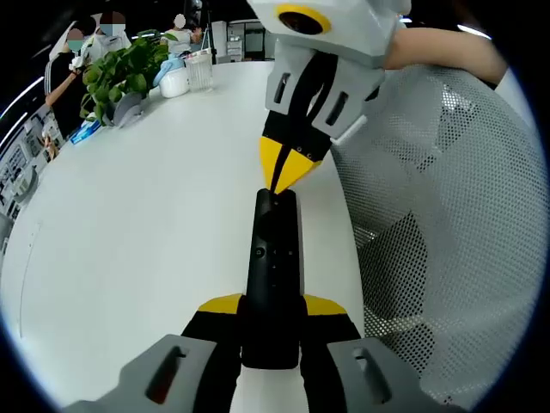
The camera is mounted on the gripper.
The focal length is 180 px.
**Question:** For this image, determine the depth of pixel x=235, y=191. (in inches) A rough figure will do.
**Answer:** around 7 inches

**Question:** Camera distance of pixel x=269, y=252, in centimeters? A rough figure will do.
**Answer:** around 13 centimeters

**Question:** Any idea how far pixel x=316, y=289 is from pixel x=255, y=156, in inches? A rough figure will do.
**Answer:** around 7 inches

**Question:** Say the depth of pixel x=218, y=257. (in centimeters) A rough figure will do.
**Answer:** around 14 centimeters

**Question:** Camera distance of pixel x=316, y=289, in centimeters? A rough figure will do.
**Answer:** around 13 centimeters

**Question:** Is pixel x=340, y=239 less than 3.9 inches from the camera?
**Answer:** no

